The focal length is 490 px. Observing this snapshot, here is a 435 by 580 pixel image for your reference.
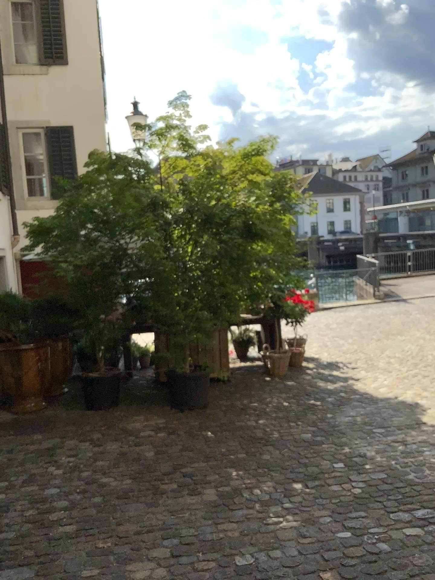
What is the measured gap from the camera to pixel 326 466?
3490 mm

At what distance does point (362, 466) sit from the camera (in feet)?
11.3

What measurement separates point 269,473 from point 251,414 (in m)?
1.38

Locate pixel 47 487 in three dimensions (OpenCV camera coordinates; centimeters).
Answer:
(-118, 137, 334)

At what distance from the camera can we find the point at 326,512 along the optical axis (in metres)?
2.84

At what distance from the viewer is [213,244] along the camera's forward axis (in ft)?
15.6

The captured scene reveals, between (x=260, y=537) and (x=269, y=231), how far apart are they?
305 centimetres

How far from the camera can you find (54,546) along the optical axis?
2604mm

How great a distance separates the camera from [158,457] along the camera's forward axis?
3.80 metres

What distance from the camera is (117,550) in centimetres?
254

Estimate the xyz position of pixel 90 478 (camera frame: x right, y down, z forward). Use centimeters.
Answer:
(-91, 135, 347)

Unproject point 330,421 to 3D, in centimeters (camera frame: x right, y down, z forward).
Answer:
(103, 122, 447)

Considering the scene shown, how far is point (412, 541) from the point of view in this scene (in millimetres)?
2506

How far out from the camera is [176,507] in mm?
2979
